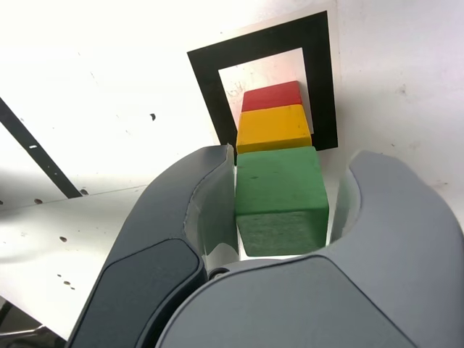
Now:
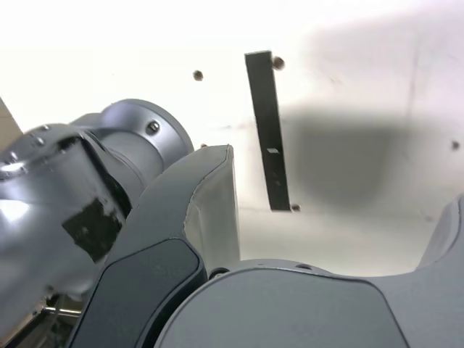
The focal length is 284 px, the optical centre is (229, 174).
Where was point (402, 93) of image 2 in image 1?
[88, 81]
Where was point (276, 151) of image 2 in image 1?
[35, 146]
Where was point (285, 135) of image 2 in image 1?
[32, 131]
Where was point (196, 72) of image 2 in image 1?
out of view
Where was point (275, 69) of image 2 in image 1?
out of view
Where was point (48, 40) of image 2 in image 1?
out of view
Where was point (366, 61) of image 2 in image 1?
[45, 58]
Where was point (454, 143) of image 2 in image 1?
[151, 114]
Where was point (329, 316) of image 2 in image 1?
on the gripper
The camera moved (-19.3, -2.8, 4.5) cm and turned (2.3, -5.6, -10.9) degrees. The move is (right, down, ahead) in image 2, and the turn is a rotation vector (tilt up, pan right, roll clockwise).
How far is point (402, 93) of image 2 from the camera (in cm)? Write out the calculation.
In image 1: (88, 81)
Lens distortion: small
Without the rotation = (88, 81) rotated by (-2.3, 5.6, 10.9) degrees = (140, 76)
Shift in x = 140 - 402 = -262 px
Pixels from centre = 140 - 229 = -89 px
Depth = (focal length * move right - pixels from centre * move ahead) / shift = (284 * (-19.3) - (-89) * 4.5) / (-262) = (-5481.2 - (-400.5)) / (-262) = -5080.7 / (-262) = 19.4 cm
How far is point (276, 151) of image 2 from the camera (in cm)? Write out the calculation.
In image 1: (35, 146)
Lens distortion: small
Without the rotation = (35, 146) rotated by (-2.3, 5.6, 10.9) degrees = (81, 127)
Shift in x = 81 - 276 = -195 px
Pixels from centre = 81 - 229 = -148 px
Depth = (focal length * move right - pixels from centre * move ahead) / shift = (284 * (-19.3) - (-148) * 4.5) / (-195) = (-5481.2 - (-666)) / (-195) = -4815.2 / (-195) = 24.7 cm
